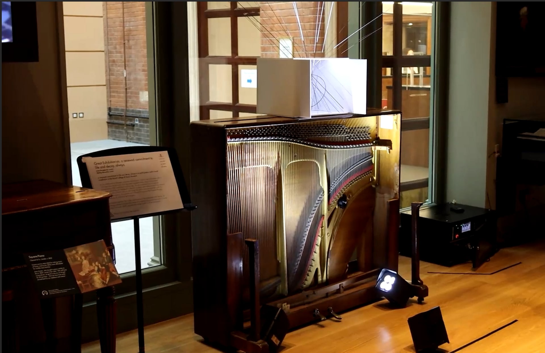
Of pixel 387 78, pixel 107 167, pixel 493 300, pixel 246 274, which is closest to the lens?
pixel 107 167

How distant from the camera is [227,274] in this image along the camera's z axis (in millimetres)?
3146

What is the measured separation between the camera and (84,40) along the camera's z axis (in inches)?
132

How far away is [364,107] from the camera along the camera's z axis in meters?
3.66

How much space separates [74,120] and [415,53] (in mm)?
2954

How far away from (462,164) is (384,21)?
1.41 metres

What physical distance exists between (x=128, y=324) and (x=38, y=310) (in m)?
1.01

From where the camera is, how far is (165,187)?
2.92 meters

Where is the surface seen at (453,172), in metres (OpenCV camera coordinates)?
(1.55, -0.03, 5.34)

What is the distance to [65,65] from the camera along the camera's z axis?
3.15 metres

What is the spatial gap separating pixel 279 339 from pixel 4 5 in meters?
2.01

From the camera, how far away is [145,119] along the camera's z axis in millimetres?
3646

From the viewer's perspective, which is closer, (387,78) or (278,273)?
(278,273)

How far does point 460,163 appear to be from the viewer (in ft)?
17.3

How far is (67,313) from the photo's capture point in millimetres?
2705

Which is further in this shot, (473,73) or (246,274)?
(473,73)

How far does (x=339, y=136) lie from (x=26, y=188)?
1816 millimetres

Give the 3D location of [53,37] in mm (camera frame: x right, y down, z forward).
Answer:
(-1081, -685, 3076)

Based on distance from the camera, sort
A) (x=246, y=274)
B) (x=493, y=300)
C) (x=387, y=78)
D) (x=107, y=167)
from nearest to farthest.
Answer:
1. (x=107, y=167)
2. (x=246, y=274)
3. (x=493, y=300)
4. (x=387, y=78)

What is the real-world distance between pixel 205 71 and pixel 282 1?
2.51 ft

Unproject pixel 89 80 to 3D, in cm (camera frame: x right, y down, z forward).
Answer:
(-99, -52, 339)

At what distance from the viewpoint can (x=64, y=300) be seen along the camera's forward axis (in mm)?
2693

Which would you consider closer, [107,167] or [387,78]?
[107,167]
